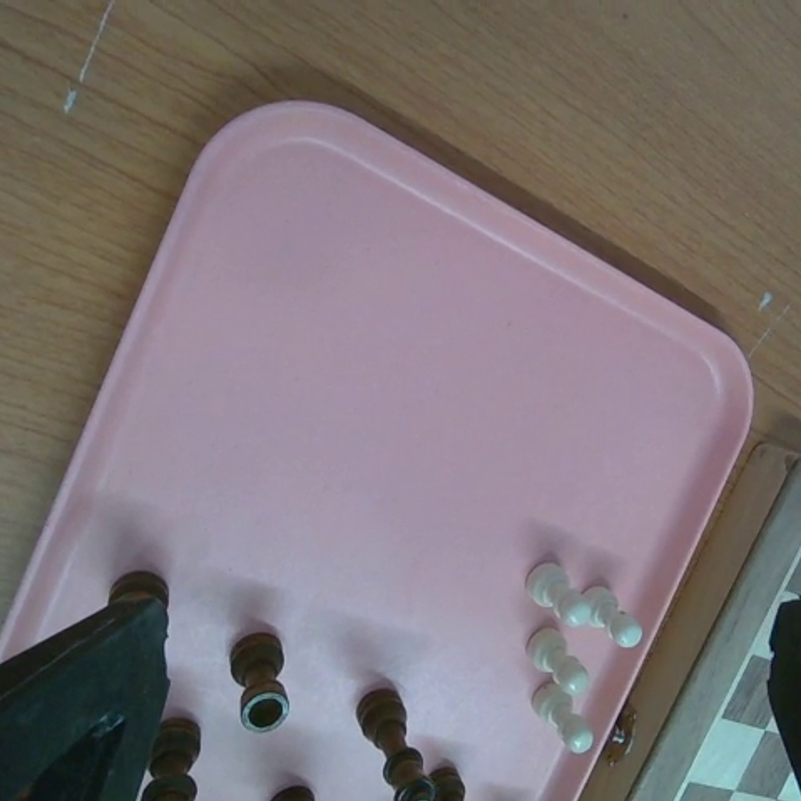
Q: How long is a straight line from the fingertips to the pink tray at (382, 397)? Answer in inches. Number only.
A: 5.1
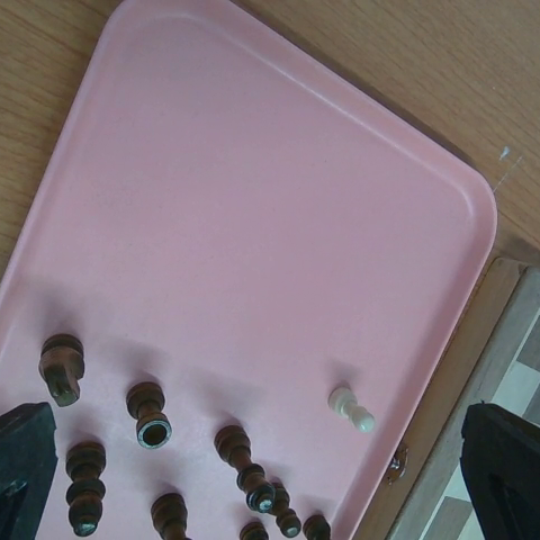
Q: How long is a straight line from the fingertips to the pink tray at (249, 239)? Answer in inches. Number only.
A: 4.8
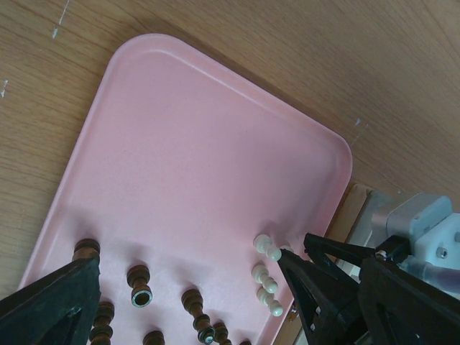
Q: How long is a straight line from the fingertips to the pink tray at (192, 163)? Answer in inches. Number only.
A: 5.1
